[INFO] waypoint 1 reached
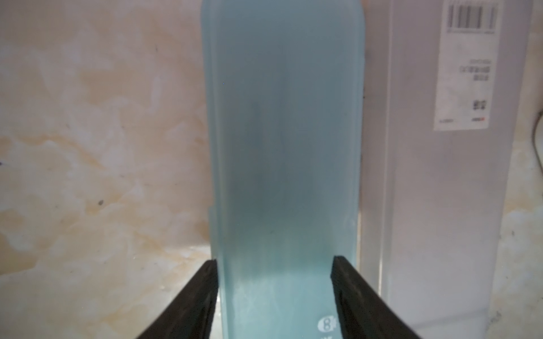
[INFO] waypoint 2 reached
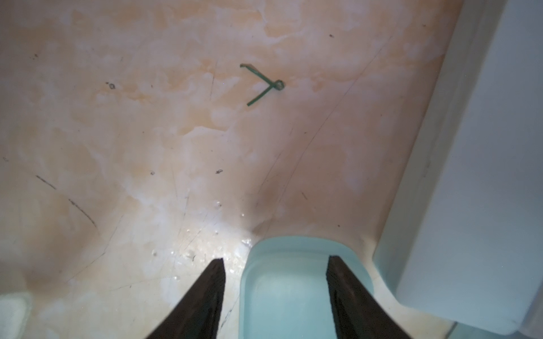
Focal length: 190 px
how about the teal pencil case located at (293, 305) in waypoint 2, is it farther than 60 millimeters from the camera yes
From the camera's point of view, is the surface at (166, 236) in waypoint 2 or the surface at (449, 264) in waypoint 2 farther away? surface at (166, 236) in waypoint 2
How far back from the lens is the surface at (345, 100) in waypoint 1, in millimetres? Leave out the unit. 105
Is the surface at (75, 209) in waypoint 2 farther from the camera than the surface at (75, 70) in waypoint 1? yes
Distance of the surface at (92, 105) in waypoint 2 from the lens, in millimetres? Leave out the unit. 107
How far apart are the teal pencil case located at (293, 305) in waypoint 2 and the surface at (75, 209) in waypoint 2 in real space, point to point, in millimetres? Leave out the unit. 143
